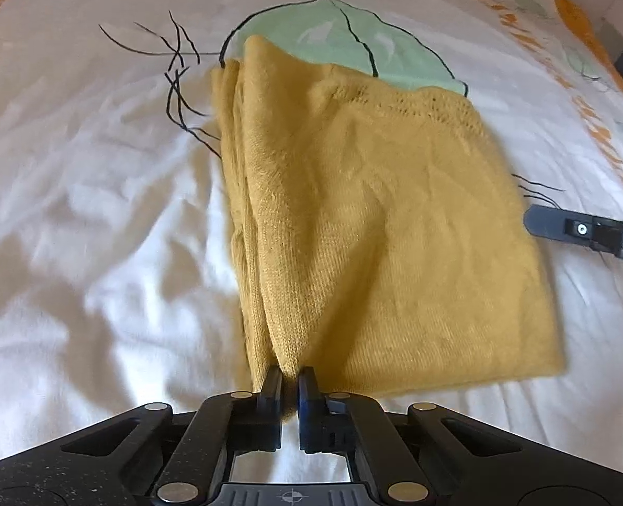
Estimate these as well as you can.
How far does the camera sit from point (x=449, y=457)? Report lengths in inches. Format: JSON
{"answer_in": 2.7}
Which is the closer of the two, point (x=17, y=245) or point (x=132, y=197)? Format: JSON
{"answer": "point (x=17, y=245)"}
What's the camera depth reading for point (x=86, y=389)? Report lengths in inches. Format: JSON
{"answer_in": 5.2}
